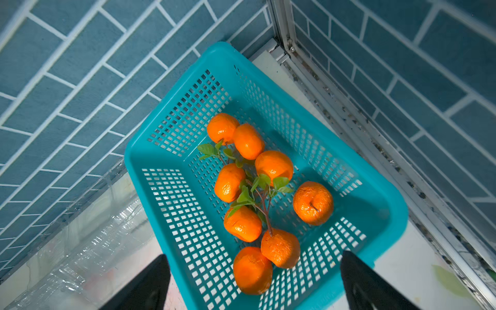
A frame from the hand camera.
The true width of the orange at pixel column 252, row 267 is 5.8 centimetres.
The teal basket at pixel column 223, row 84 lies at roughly 33.8 centimetres from the camera.
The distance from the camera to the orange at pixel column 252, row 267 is 25.1 centimetres.
